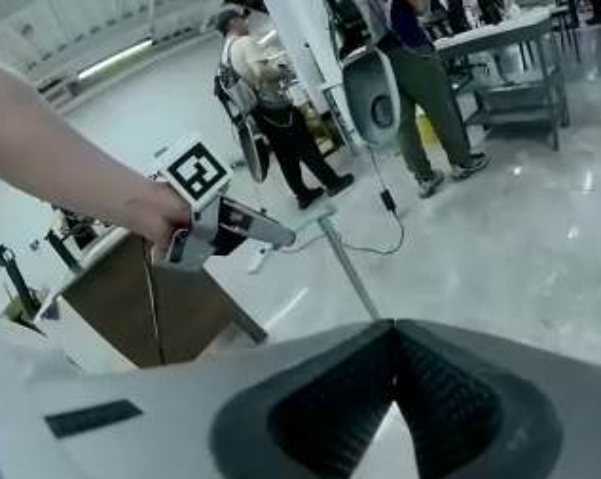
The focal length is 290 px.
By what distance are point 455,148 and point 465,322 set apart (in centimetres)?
96.7

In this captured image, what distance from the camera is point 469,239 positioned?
1.086m

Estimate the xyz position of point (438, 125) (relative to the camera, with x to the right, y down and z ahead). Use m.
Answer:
(0.697, -0.587, 1.287)

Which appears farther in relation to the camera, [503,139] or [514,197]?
[503,139]

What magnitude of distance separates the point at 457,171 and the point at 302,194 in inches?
49.39

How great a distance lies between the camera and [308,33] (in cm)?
241.5

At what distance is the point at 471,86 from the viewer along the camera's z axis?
1.462m

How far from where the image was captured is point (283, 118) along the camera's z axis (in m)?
2.030

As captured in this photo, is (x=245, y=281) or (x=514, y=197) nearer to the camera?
(x=514, y=197)

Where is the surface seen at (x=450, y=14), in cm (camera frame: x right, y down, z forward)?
(112.1, -186.9, 168.6)

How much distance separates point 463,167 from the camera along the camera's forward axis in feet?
4.576

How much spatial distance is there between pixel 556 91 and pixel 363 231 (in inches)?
57.69

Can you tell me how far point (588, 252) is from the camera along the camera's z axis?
666 mm

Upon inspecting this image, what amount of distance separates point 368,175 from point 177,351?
5.627ft

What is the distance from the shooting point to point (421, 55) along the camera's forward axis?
105.5 cm

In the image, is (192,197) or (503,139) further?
(503,139)

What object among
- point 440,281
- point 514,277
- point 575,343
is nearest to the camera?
point 575,343

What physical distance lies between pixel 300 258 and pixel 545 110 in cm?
177.5

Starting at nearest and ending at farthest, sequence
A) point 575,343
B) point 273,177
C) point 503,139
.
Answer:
1. point 575,343
2. point 503,139
3. point 273,177

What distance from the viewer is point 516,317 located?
2.396 ft

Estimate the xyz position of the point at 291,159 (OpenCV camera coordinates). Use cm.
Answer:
(-9.1, -61.0, 223.8)

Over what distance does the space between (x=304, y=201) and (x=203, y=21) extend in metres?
3.890

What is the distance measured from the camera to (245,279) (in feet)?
6.326
